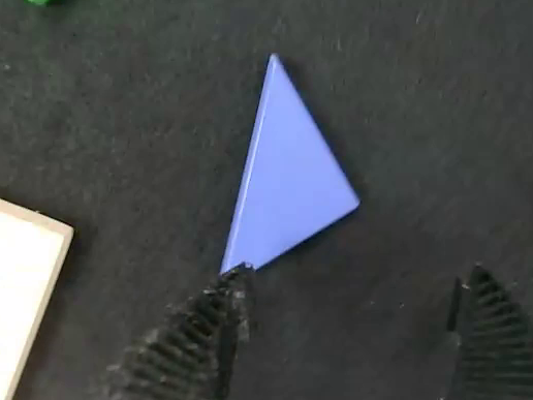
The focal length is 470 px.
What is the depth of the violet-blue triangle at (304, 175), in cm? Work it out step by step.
Physical span ≈ 3.3 cm
Edges: (245, 162), (352, 187)
Apparent span = √((352 - 245)² + (187 - 162)²) = 110 px
Depth = focal length × physical span / apparent span = 470 × 3.3 / 110 = 14.1 cm
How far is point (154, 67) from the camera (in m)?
0.132
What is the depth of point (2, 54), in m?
0.126
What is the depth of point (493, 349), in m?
0.095
